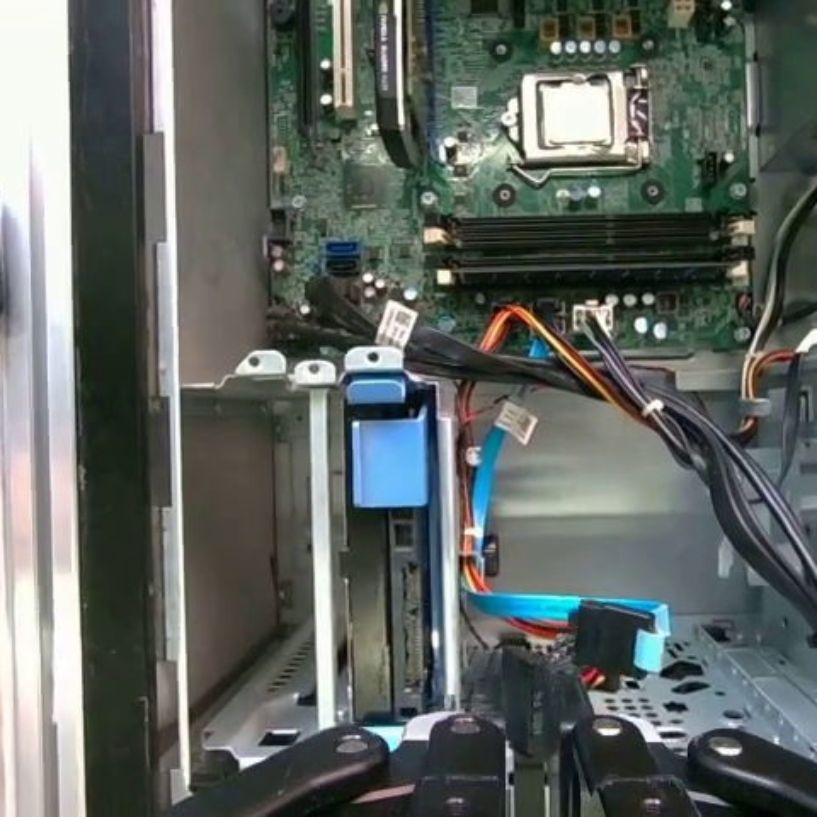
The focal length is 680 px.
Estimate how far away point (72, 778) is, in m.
0.366
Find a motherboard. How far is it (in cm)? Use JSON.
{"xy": [477, 154], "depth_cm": 34.2}
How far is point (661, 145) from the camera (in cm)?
34.1
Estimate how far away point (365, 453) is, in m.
0.202
